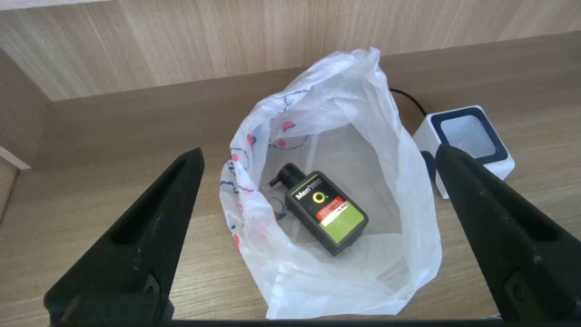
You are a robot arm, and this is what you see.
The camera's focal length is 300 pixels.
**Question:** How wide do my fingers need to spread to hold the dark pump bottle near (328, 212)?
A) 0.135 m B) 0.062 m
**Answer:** B)

